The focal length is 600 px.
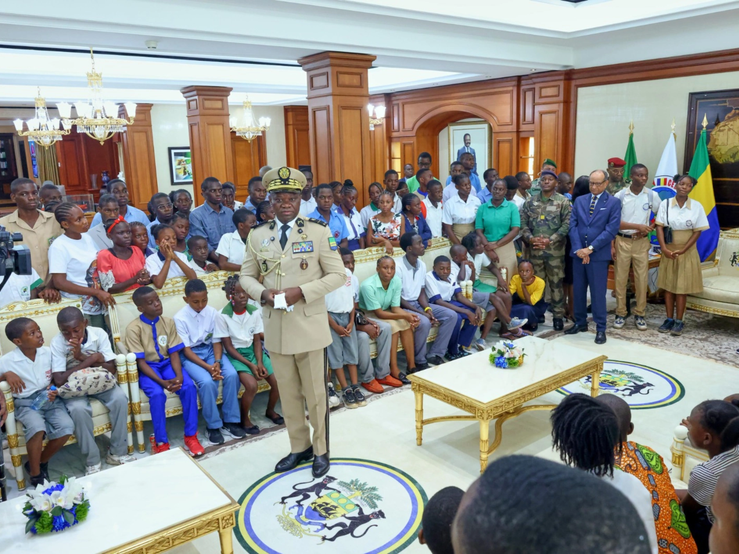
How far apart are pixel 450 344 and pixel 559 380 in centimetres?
166

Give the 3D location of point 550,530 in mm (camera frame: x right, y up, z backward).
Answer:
(199, -279, -657)

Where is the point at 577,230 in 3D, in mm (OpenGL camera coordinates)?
(2077, 468, -5956)

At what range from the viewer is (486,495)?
728 millimetres

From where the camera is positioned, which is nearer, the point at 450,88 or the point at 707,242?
the point at 707,242

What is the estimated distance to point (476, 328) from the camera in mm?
5703

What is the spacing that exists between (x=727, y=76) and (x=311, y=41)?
4.82 m

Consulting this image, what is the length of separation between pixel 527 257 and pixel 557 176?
1.76 m

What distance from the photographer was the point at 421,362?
5243 mm

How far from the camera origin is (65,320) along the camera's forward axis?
144 inches

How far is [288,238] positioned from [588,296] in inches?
205

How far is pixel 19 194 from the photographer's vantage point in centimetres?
436

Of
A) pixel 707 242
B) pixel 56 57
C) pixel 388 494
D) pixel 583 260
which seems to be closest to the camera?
pixel 388 494

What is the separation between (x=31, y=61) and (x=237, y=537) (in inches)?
324

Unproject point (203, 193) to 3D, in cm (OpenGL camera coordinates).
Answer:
(-158, 80, -577)

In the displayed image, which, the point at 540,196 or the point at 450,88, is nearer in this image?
the point at 540,196

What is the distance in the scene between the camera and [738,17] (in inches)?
261

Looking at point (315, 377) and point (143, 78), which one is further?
point (143, 78)

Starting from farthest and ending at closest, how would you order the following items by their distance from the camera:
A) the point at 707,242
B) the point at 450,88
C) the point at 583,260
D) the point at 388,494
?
the point at 450,88 > the point at 707,242 > the point at 583,260 > the point at 388,494

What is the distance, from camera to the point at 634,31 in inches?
291

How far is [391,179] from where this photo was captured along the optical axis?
6.69 metres

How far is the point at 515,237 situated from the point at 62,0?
455 centimetres

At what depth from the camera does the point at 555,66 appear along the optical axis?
27.3 ft
